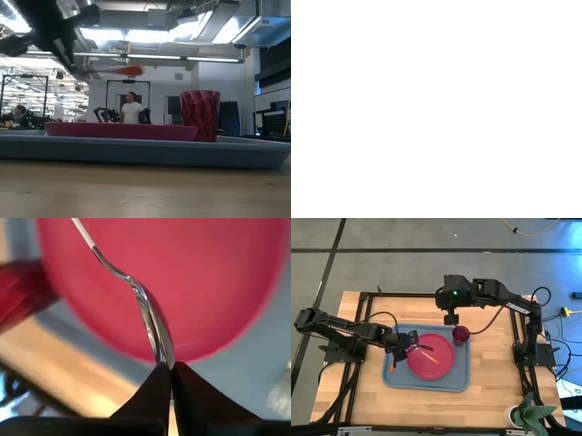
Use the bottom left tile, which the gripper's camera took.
The spot at pixel (165,342) lies at roughly 11.3 centimetres from the camera.
The spot at pixel (228,339) lies at a distance from the spot at pixel (245,405) of about 10.6 centimetres.
The camera sees the spot at pixel (228,339) at a depth of 20.5 centimetres.
The spot at pixel (235,316) and the spot at pixel (236,309) are 0.6 centimetres apart.
Taking depth into account, the spot at pixel (165,342) and the spot at pixel (73,255) are 22.6 centimetres apart.
Of the spot at pixel (236,309) and the spot at pixel (245,405), the one sitting further away is the spot at pixel (245,405).
The distance from the camera to the spot at pixel (235,316) is 20.3 centimetres.
The range from the camera to the spot at pixel (73,255) is 29.1 centimetres.
